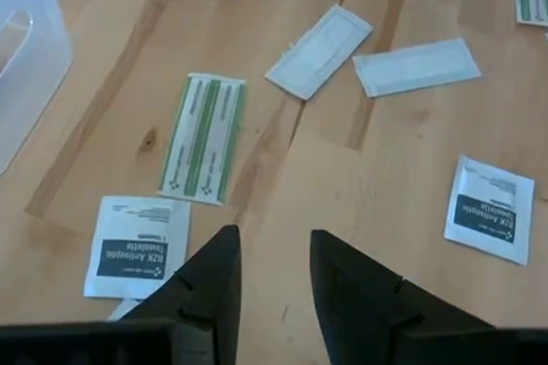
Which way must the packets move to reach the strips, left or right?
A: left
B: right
A

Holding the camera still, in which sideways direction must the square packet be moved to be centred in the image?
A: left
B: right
B

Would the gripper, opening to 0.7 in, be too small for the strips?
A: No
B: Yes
B

